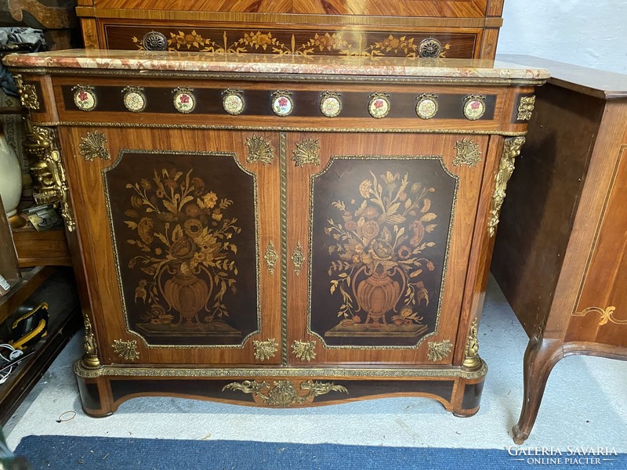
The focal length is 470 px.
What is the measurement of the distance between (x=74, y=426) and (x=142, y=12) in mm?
1179

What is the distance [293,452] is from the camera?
1270 mm

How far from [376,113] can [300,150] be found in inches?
7.4

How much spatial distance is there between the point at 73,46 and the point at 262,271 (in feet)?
3.05

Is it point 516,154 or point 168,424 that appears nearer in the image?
point 516,154

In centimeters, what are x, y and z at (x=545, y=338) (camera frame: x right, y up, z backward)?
(58, -26, -119)

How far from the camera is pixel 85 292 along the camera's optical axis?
121 cm

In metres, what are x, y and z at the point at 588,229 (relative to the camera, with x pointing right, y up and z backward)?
(0.62, 0.01, -1.07)

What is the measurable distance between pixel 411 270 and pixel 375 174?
275mm

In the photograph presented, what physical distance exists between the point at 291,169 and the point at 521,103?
52 centimetres

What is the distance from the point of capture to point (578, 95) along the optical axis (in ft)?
3.50

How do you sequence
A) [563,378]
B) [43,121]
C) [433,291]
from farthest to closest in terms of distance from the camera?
[563,378] > [433,291] > [43,121]

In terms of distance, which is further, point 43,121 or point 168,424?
point 168,424

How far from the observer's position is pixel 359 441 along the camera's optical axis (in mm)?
1310

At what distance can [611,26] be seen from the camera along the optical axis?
172 centimetres

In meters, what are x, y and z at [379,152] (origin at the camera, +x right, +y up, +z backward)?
(0.15, 0.19, -1.08)

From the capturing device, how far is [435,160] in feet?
3.57

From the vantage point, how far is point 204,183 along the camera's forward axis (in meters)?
1.10

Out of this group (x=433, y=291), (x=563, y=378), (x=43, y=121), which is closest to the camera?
(x=43, y=121)

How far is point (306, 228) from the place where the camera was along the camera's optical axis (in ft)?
3.78

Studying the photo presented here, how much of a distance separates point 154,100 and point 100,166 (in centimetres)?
20

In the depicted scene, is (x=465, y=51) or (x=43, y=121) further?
(x=465, y=51)

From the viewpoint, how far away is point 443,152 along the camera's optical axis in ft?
3.55
